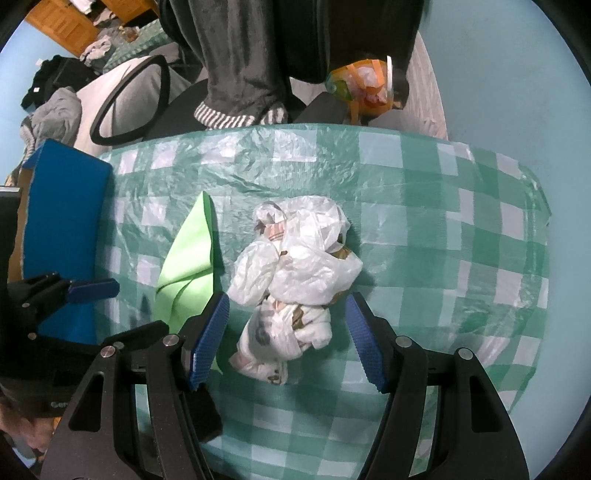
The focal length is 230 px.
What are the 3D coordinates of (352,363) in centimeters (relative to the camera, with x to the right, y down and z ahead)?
(5.1, 9.5, 15.0)

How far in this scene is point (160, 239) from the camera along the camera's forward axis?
0.20m

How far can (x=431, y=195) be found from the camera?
149 millimetres

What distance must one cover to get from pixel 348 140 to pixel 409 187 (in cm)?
6.1

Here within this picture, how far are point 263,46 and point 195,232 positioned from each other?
1.147 ft

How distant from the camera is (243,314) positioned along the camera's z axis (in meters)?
0.17

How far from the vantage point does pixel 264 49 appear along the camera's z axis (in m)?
0.29

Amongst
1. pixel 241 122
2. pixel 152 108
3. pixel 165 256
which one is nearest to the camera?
pixel 165 256

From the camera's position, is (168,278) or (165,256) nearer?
(168,278)

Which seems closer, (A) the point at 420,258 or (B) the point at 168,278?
(A) the point at 420,258

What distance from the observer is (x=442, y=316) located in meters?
0.14

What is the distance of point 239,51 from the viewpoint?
1.067 ft

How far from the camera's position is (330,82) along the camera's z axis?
60.3 centimetres

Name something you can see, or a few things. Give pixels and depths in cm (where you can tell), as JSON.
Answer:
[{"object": "box", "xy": [62, 229]}, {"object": "orange bag", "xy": [365, 85], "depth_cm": 54.0}, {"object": "office chair", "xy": [125, 103], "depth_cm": 69.5}, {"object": "green cloth", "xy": [192, 258], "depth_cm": 17.2}]

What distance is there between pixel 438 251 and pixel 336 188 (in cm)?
9.3

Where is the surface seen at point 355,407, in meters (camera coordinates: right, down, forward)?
(0.057, 0.138, 0.144)

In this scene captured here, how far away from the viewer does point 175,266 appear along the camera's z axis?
0.17 metres

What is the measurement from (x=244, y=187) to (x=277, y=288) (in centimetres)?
9.3
